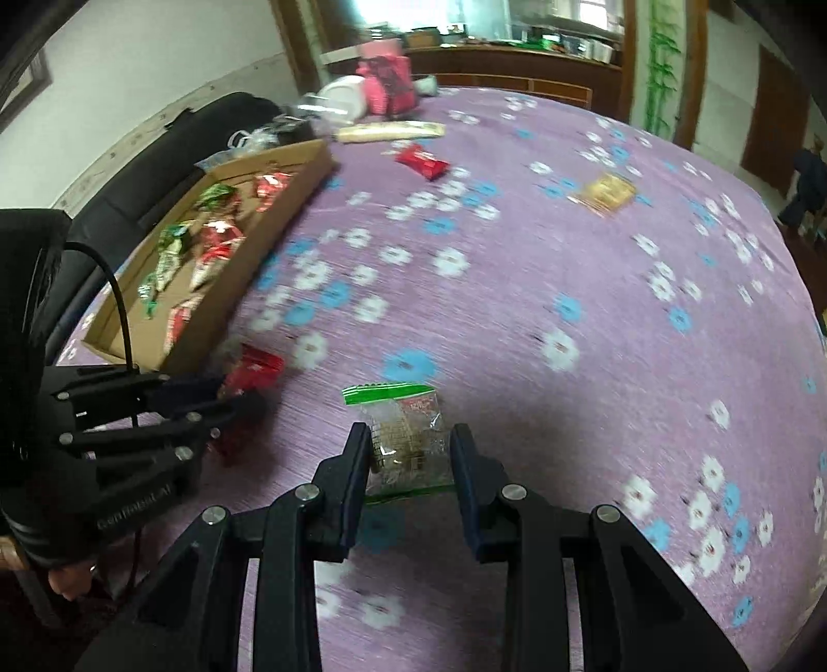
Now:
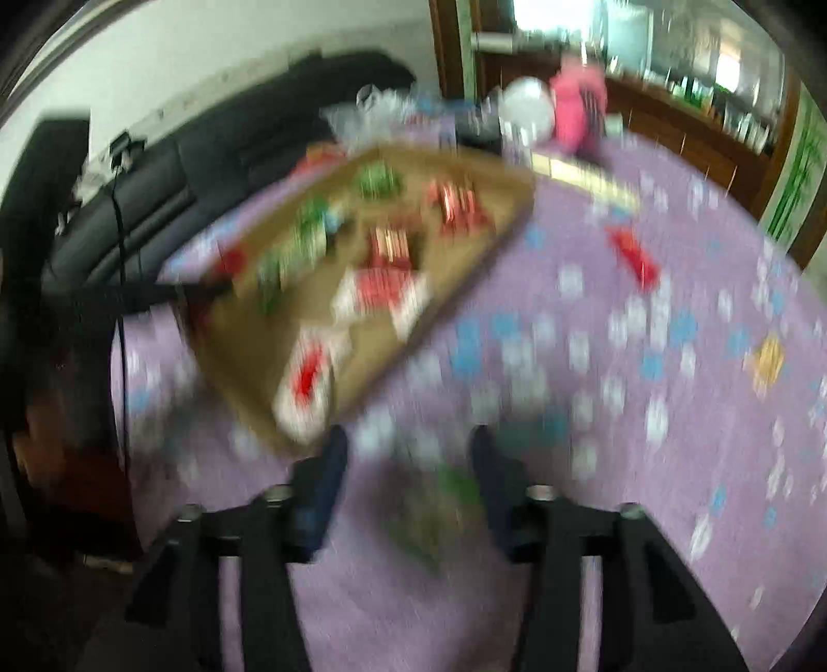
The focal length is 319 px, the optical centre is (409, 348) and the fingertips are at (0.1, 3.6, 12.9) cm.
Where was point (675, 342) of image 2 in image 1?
[468, 207]
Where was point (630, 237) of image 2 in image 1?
[418, 151]
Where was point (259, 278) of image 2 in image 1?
[140, 291]
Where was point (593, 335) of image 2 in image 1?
[373, 226]
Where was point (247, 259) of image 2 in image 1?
[128, 284]
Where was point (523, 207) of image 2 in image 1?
[315, 163]
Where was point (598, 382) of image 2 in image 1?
[377, 254]
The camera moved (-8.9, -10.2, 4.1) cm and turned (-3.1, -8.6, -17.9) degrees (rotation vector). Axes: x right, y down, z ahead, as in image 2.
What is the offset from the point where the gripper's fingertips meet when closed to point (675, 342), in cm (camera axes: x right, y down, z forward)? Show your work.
In image 1: (468, 207)
Lens distortion: too large to triangulate
Estimated depth ≈ 18.5 cm
Right of the camera ≈ 20.9 cm
Down from the camera ≈ -0.5 cm
From the fingertips = (right, down, depth) - fingertips = (20.9, -0.5, 18.5) - (0.1, 3.6, 12.9) = (20.8, -4.1, 5.6) cm
Between the fingers? no
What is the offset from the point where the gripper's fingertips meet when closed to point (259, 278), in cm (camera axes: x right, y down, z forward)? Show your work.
In image 1: (140, 291)
Lens distortion: too large to triangulate
Estimated depth ≈ 24.7 cm
Right of the camera ≈ -12.9 cm
Down from the camera ≈ -6.0 cm
From the fingertips = (right, down, depth) - fingertips = (-12.9, -6.0, 24.7) - (0.1, 3.6, 12.9) = (-13.0, -9.6, 11.8) cm
Between the fingers? no
